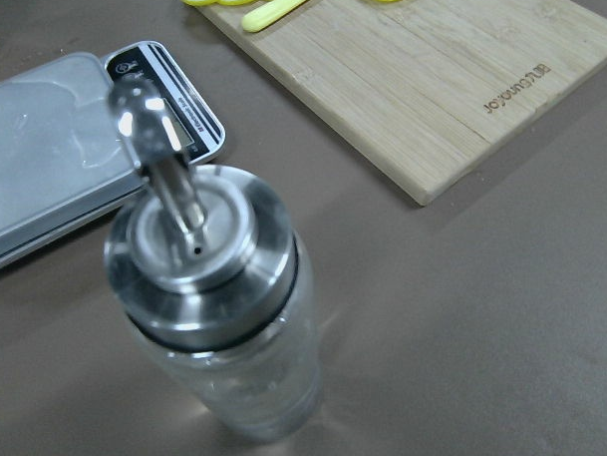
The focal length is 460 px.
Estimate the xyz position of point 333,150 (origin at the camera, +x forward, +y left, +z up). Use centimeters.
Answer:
(34.6, -2.3, 5.9)

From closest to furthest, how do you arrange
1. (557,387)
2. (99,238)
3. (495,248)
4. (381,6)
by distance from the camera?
(557,387)
(495,248)
(99,238)
(381,6)

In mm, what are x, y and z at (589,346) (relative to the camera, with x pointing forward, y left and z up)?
(262, -164, -68)

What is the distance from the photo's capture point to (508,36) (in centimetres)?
37.2

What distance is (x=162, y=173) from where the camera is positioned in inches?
3.73

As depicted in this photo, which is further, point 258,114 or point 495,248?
point 258,114

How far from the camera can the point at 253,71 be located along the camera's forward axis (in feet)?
1.299

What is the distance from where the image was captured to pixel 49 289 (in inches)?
11.96

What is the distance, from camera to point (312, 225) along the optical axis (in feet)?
1.034

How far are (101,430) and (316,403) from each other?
12.1 cm

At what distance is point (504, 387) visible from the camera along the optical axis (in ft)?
0.836

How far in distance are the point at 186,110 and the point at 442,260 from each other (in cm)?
21.6

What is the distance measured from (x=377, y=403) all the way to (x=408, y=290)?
0.230 ft

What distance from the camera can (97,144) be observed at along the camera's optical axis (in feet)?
1.035

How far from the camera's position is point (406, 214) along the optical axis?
0.314 meters

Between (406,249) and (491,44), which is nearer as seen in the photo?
(406,249)

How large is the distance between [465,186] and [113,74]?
28.9 centimetres

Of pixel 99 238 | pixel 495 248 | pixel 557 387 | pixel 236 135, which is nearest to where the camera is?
pixel 557 387

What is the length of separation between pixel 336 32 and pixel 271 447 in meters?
0.319

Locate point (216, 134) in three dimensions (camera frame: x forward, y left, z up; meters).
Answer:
(0.335, 0.063, 0.068)

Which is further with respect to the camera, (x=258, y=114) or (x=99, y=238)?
(x=258, y=114)

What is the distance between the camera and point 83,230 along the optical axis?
325 mm

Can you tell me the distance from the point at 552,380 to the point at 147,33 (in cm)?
42.9
